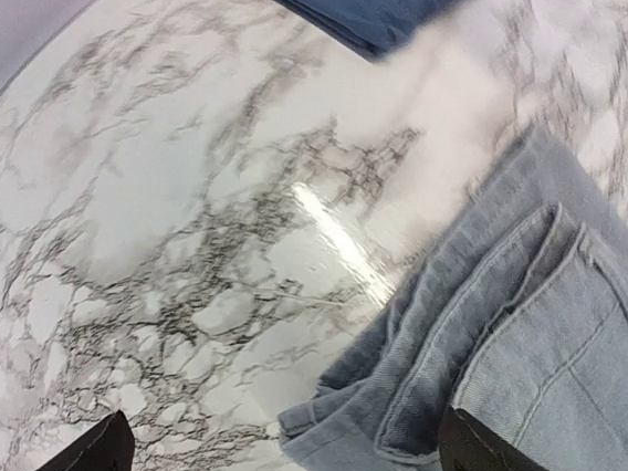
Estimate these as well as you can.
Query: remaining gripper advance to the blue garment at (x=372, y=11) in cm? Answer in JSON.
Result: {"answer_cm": 19.3}
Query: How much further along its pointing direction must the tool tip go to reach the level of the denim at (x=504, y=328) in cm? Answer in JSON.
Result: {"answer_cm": 5.8}
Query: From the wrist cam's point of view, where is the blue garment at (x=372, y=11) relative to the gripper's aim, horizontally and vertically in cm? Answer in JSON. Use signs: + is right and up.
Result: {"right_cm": 5.8, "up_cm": 14.0}
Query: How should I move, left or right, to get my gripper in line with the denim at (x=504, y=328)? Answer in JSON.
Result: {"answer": "right"}
